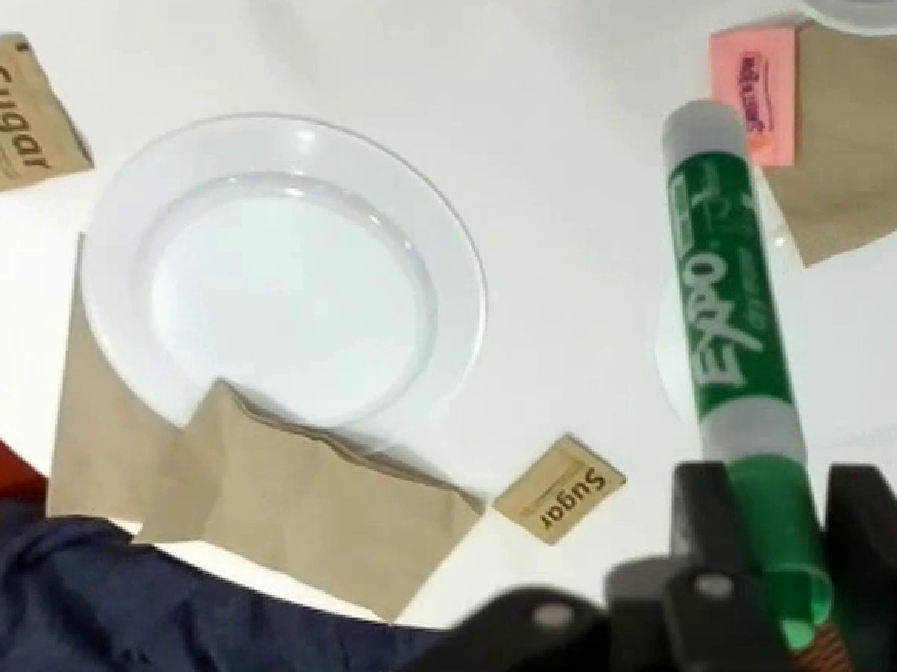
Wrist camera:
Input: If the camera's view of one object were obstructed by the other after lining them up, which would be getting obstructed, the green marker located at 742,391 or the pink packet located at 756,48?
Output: The pink packet.
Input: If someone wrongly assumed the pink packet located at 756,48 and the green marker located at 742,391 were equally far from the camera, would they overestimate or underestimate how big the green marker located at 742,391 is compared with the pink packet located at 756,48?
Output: Overestimate.
